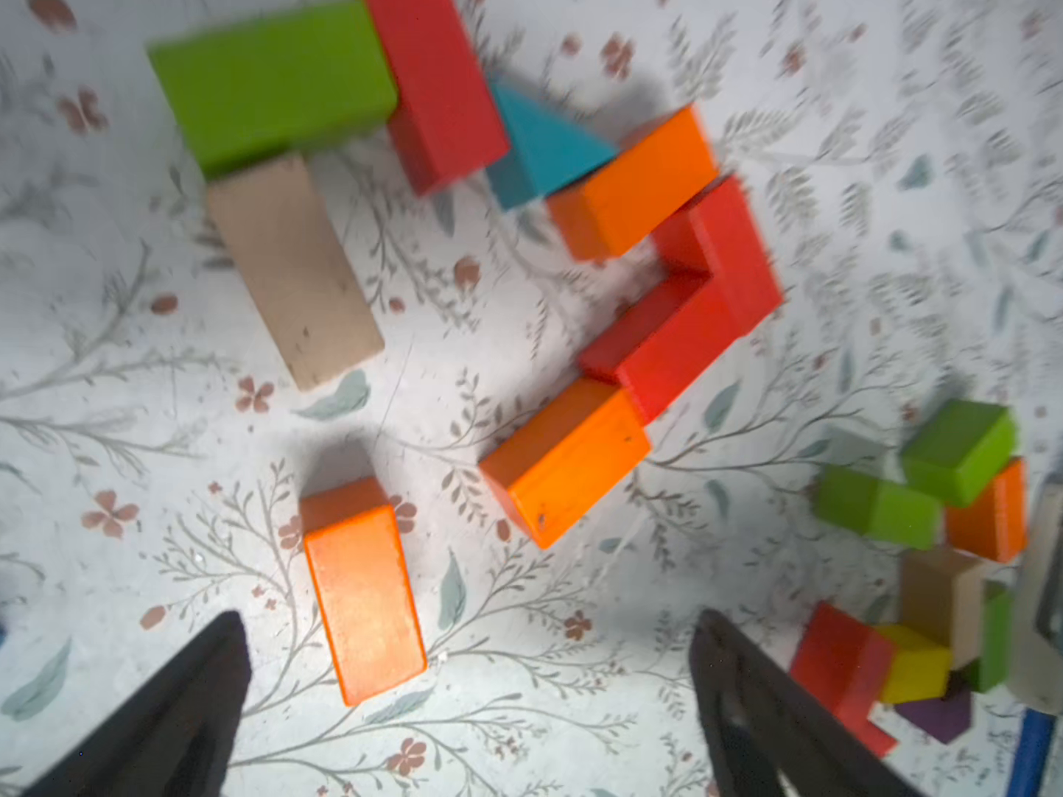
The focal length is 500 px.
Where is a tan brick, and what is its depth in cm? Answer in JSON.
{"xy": [296, 266], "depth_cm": 14.3}
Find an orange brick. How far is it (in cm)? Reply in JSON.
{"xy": [365, 586], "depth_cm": 16.0}
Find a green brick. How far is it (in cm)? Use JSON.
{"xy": [272, 80], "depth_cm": 13.6}
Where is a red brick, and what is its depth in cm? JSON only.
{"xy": [433, 74], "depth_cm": 15.4}
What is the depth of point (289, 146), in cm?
14.5
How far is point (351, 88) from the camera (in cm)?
14.4
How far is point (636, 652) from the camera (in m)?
0.24
